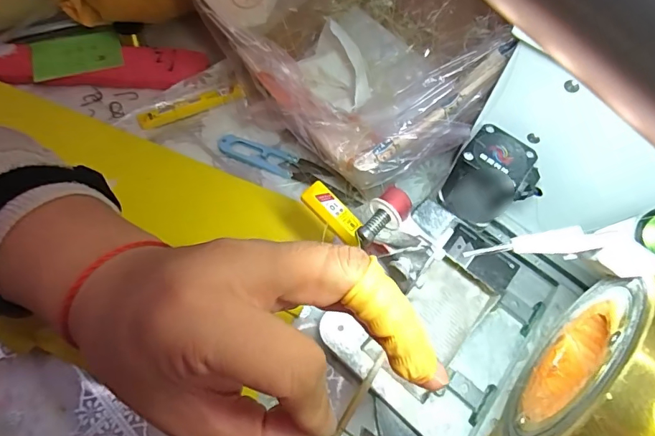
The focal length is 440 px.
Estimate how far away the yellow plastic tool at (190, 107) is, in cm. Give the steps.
Edge pixels: (137, 122), (243, 90)
True span across the line of sight ≈ 10.1 cm
Span in pixels = √((243 − 137)² + (122 − 90)²) = 111 px
Depth = focal length × true span ÷ span in pixels = 440 × 10.1 ÷ 111 = 40.0 cm
